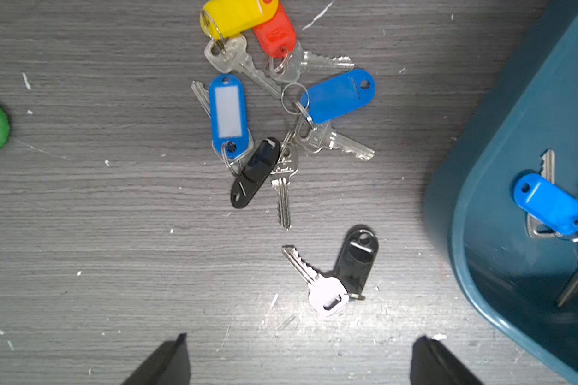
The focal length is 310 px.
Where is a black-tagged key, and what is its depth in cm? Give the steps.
Position in the image: (259, 166)
Edge pixels: (233, 206), (277, 140)
Apparent size = sqrt((277 - 233)^2 + (206 - 140)^2) = 79 px
Physical size: about 4.8 cm
Distance = focal length * physical size / apparent size = 310 * 4.8 / 79 = 18.8 cm
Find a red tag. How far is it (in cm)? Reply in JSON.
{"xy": [275, 34], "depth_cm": 18.7}
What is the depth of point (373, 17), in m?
0.19
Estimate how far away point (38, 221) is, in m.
0.20
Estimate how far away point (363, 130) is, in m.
0.20
